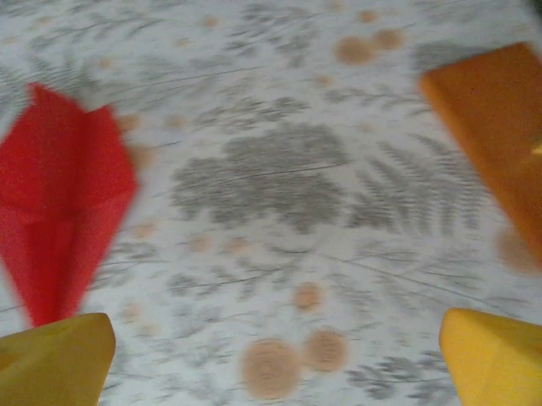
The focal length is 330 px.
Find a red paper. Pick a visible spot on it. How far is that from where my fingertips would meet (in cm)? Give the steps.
Where the fingertips would meet: pixel (277, 328), depth ≈ 9.3 cm
Red paper: pixel (69, 185), depth ≈ 26.3 cm
Ahead = object depth - fingertip depth = 26.3 - 9.3 = 17.0 cm
Right of the fingertips ≈ -16.6 cm
Down from the fingertips ≈ -4.9 cm
Total distance = √(ahead² + right² + down²) = √(17.0² + (-16.6)² + (-4.9)²) = 24.3 cm
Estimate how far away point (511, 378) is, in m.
0.068
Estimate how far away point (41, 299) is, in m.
0.228
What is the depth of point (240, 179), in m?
0.282
